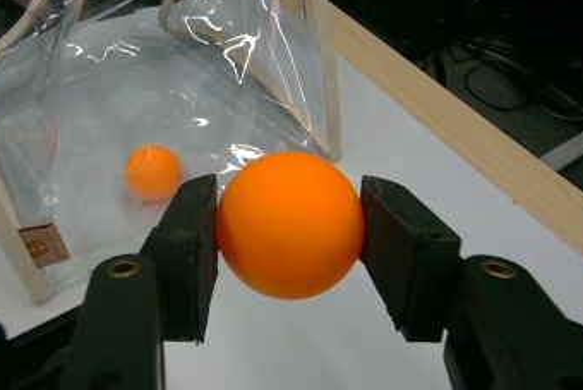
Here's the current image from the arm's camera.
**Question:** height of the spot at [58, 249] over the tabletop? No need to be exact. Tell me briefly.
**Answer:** It's 37 mm up.

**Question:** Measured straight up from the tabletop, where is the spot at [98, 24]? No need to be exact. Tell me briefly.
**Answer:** Its height is 18 mm.

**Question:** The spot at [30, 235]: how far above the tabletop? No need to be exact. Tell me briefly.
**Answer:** It's 53 mm up.

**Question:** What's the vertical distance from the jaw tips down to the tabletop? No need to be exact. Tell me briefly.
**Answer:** The tips are 149 mm up.

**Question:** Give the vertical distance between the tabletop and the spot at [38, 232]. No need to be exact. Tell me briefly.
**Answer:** Its height is 54 mm.

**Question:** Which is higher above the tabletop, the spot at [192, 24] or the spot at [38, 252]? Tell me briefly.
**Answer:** The spot at [38, 252] is higher.

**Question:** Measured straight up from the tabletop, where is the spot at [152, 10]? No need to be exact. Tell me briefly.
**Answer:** It's 28 mm up.

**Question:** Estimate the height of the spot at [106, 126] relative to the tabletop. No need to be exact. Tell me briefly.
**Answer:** It's 0 mm up.

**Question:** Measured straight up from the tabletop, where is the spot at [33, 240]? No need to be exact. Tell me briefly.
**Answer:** Its height is 48 mm.

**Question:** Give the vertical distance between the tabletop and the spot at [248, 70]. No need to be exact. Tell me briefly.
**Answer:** Its height is 0 mm.

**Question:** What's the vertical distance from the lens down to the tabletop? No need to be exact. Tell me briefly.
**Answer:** It's 242 mm up.

